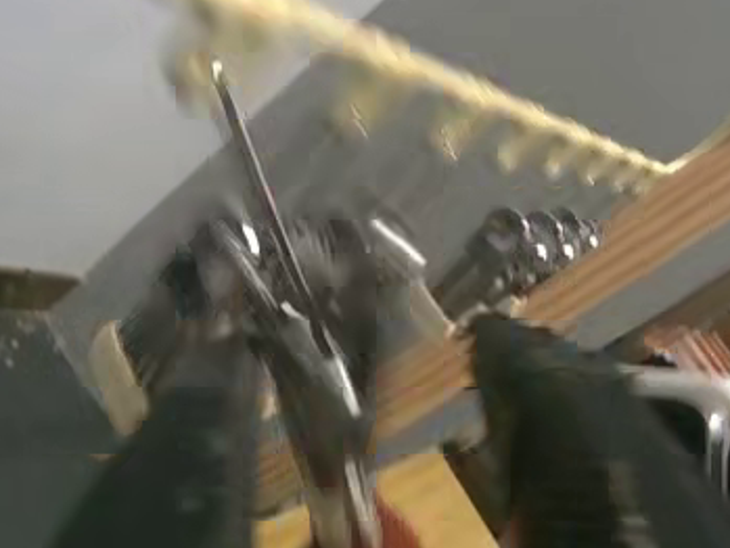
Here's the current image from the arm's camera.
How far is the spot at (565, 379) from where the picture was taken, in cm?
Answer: 8.6
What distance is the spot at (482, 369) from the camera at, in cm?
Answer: 9.6
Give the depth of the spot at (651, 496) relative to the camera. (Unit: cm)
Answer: 6.9
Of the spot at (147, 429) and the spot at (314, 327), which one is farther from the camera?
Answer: spot at (314, 327)
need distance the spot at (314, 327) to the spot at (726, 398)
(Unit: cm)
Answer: 12.9
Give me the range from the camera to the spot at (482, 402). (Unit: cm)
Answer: 9.6
